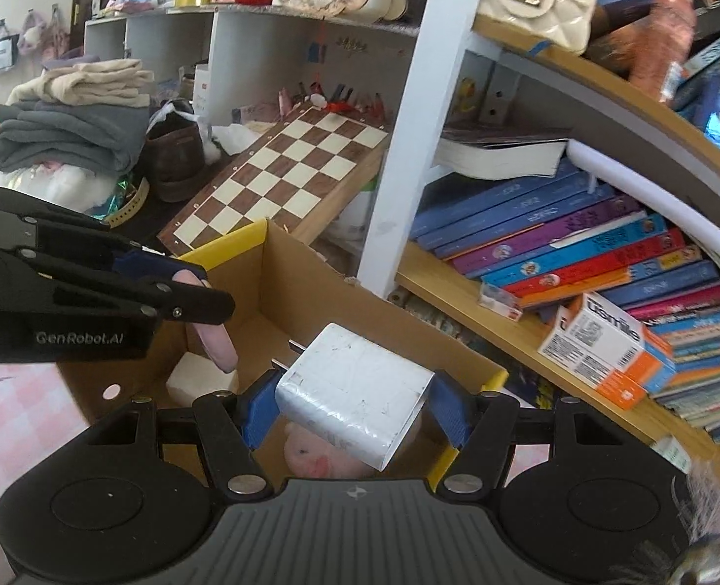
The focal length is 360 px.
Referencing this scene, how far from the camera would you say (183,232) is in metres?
0.38

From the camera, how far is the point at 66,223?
140 millimetres

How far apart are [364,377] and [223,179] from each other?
14.54 inches

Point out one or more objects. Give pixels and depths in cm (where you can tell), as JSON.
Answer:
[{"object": "pink checked cloth", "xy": [16, 415]}, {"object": "box", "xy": [312, 296], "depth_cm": 32.0}, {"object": "white wall charger", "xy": [351, 395], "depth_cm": 12.2}, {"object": "white block", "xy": [199, 380], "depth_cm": 27.5}, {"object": "pink plush pig", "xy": [317, 454], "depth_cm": 23.5}]

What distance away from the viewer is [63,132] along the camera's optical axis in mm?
288

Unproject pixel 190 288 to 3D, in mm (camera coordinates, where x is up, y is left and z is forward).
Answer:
(2, 79, 159)

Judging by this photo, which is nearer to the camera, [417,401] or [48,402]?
[417,401]

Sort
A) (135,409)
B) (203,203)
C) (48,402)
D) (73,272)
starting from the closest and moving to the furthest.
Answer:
(135,409)
(73,272)
(48,402)
(203,203)

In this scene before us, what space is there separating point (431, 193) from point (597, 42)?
0.27 metres

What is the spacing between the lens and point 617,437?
0.202 feet

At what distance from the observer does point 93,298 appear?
10.0 centimetres

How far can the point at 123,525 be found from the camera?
4.0 centimetres

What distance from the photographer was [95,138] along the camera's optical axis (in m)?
0.31

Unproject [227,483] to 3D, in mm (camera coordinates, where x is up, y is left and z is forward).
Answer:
(-33, 23, 55)

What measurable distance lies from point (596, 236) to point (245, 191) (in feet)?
1.30

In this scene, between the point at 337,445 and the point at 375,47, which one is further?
the point at 375,47

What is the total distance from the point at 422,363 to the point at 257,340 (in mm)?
172

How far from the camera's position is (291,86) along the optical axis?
0.67 m
